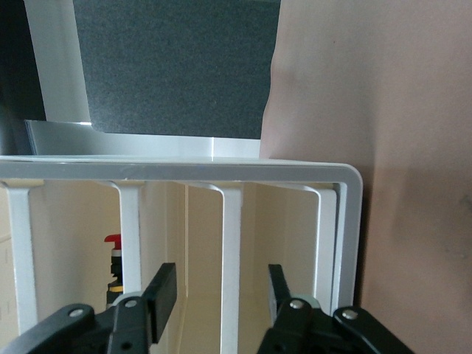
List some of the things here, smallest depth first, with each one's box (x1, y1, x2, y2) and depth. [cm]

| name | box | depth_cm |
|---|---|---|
| white slatted rack | [0, 156, 362, 354] | 17.1 |
| black bottle with red cap | [105, 234, 123, 308] | 21.7 |

